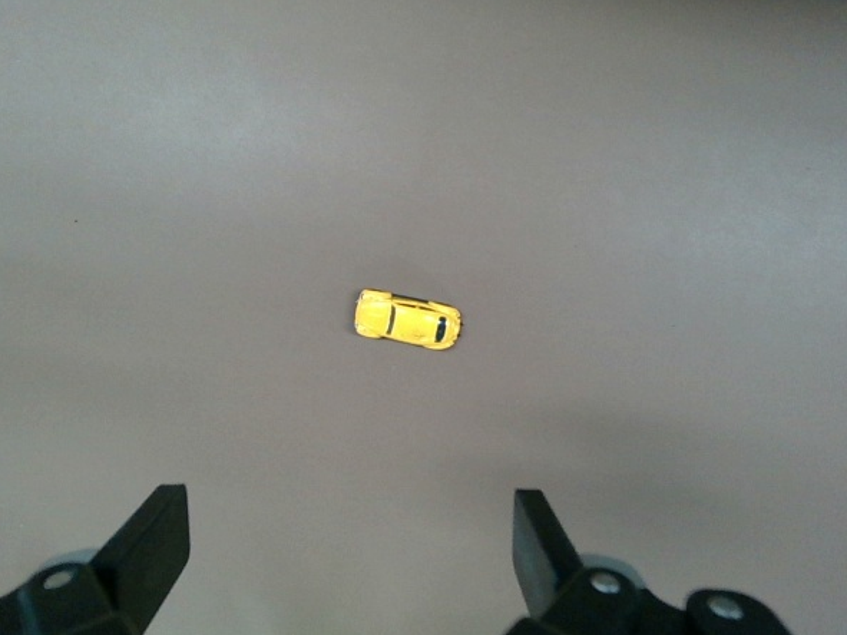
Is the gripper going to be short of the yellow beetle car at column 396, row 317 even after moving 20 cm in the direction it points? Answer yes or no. Yes
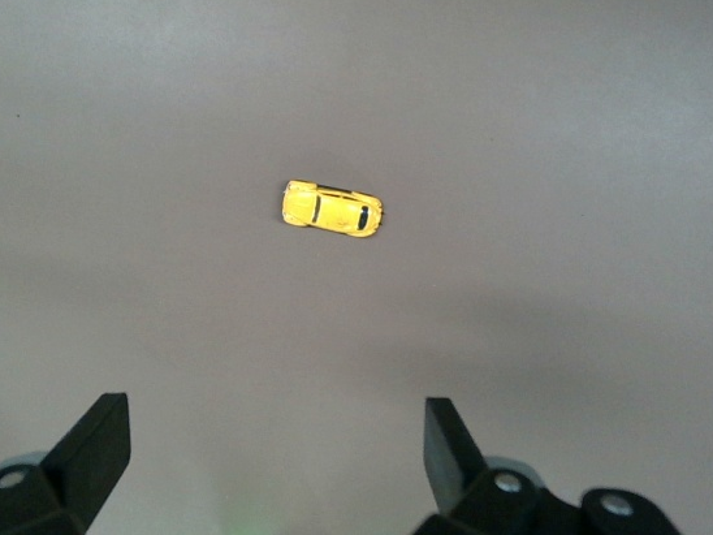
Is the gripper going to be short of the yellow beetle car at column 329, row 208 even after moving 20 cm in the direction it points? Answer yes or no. Yes
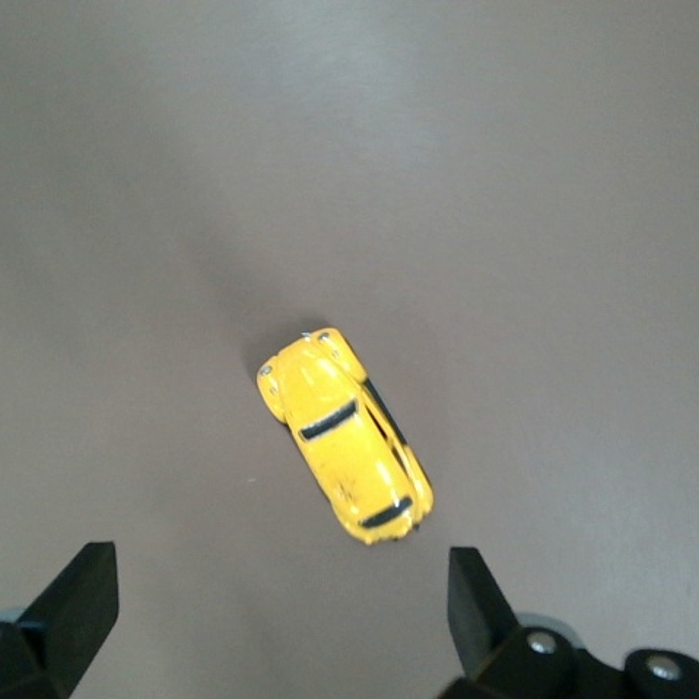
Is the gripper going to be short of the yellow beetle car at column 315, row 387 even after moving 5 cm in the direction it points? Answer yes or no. Yes
